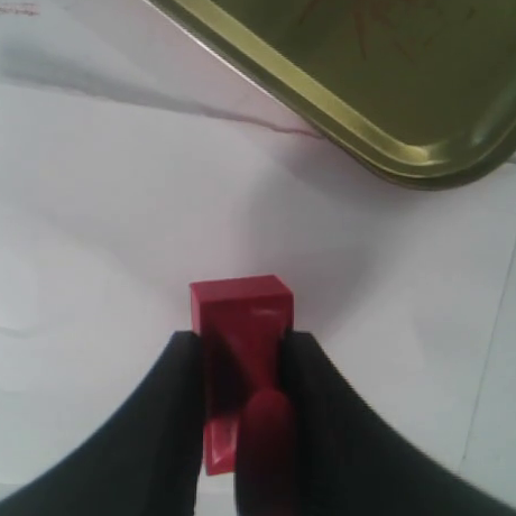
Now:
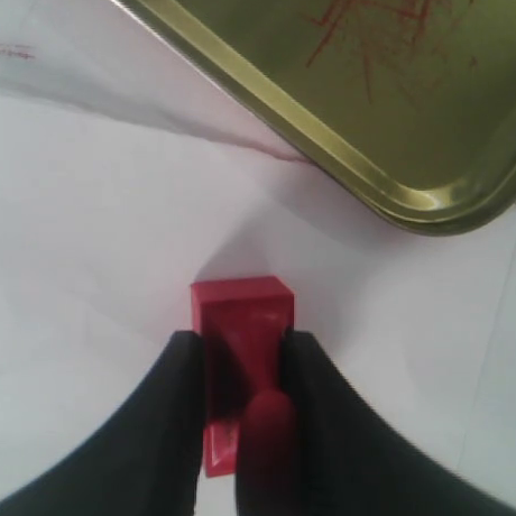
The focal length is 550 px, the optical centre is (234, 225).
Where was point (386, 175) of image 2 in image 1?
[376, 132]
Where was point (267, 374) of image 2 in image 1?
on the gripper
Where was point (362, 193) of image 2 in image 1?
[353, 150]
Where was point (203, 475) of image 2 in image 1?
on the gripper
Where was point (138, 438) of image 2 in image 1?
on the gripper
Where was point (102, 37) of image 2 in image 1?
[104, 20]
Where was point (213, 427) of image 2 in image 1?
on the gripper
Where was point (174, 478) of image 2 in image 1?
on the gripper
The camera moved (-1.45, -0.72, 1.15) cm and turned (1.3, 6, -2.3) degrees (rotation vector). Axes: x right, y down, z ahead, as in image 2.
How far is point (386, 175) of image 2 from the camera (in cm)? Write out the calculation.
Match in image 1: (376, 132)
Lens distortion: small
Corrected for the turn = (376, 132) rotated by (-1.3, -6, 2.3) degrees = (319, 151)
Shift in x = 319 - 386 = -67 px
Pixels from centre = 319 - 234 = 85 px
Depth = (focal length × move right - pixels from centre × move ahead) / shift = (550 × (-1.45) - 85 × 1.15) / (-67) = (-797.5 - 97.75) / (-67) = -895.25 / (-67) = 13.4 cm
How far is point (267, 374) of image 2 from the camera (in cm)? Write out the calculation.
Match in image 1: it moves with the camera, so can't triangulate
Depth ≈ 9.9 cm
